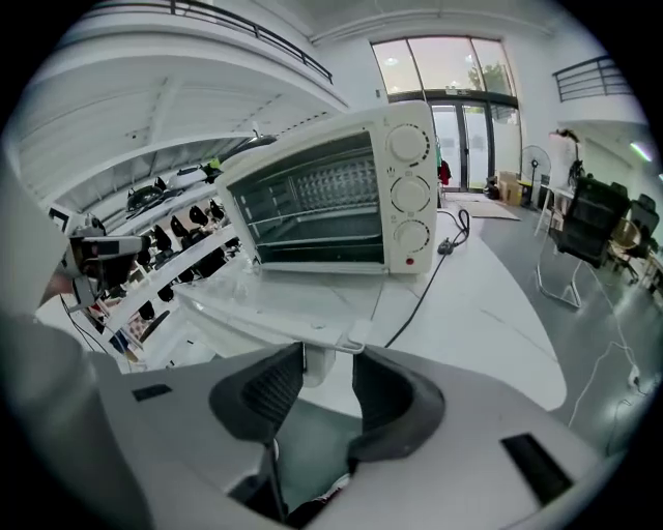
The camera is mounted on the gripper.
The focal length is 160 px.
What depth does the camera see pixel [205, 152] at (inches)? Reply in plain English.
The camera is separated from pixel [205, 152] by 42.9 inches.
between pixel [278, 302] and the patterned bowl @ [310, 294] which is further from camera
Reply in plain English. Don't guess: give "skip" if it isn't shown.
skip
